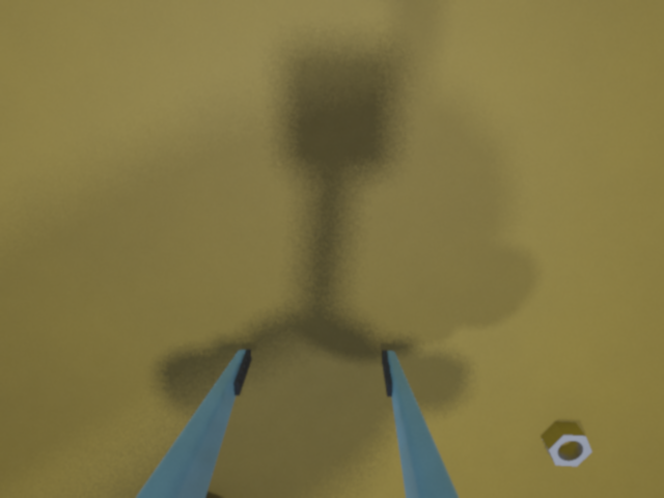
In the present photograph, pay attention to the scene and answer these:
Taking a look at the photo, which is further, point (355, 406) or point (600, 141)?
point (355, 406)

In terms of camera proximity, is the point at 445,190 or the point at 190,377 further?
the point at 190,377

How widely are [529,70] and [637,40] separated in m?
0.04

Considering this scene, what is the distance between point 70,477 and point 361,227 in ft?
0.59

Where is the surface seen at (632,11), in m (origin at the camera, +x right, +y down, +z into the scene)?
(0.097, -0.076, 0.148)

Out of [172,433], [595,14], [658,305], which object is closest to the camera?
[595,14]

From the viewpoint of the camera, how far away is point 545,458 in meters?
0.21

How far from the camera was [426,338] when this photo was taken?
0.615 feet

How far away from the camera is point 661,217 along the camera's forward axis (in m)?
0.17

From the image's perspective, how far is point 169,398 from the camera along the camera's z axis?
7.79 inches

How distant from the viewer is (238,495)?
21.5 centimetres

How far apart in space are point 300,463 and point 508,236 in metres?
0.14

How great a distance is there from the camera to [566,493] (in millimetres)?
213

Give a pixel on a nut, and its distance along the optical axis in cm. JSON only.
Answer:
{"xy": [570, 449], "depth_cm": 20.1}

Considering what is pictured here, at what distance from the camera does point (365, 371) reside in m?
0.19

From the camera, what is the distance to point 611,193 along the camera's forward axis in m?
0.17

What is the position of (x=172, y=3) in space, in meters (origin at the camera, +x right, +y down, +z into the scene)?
(-0.051, -0.079, 0.148)

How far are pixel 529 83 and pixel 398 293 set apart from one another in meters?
0.09
